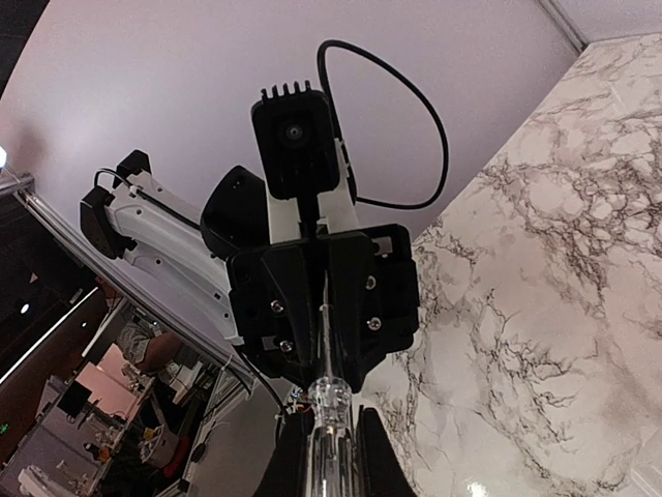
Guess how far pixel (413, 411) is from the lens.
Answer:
Roughly 32.9 centimetres
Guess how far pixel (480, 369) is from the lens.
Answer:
Roughly 29.7 centimetres
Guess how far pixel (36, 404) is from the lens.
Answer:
Roughly 253.9 centimetres
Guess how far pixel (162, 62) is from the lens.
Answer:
Roughly 55.2 centimetres
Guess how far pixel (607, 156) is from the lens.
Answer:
Roughly 30.3 centimetres
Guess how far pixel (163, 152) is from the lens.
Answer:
Roughly 60.9 centimetres
